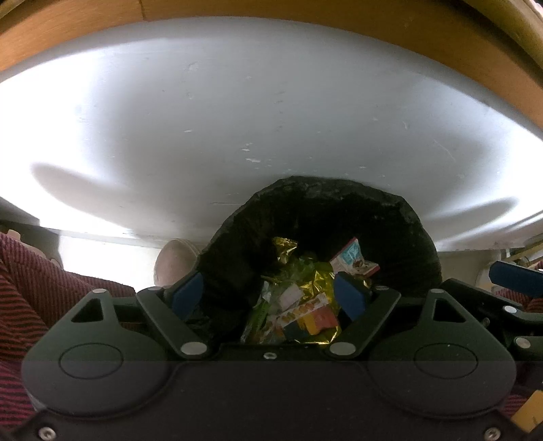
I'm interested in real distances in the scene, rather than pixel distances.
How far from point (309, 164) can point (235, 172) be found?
8.4 centimetres

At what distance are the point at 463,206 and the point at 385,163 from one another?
0.733 ft

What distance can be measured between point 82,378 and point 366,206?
293mm

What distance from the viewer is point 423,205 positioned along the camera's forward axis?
34.5cm

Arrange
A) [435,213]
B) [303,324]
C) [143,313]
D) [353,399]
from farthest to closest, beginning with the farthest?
[435,213], [303,324], [143,313], [353,399]

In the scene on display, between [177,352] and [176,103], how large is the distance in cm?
18.1

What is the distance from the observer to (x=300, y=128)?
0.685ft

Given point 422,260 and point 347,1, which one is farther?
point 422,260

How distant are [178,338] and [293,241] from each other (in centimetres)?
26.1

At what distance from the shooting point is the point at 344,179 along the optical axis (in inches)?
11.19

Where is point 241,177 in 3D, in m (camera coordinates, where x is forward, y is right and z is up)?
(0.294, -0.033, 0.043)

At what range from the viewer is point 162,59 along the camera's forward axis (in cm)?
13.5

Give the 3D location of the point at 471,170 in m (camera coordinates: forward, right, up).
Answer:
(0.238, 0.249, 0.055)

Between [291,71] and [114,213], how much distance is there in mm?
419

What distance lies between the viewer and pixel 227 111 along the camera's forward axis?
191 millimetres

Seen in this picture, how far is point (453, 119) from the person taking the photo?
0.556ft

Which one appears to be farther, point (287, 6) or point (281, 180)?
point (281, 180)

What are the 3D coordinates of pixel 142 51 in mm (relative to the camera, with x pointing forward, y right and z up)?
(126, -84, 107)

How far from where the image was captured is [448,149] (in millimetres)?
211

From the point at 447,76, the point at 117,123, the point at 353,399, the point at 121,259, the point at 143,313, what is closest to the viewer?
the point at 353,399

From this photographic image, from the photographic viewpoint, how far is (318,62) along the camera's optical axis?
0.141 m

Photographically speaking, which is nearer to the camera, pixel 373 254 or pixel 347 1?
pixel 347 1

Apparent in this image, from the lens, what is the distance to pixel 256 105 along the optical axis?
184 millimetres
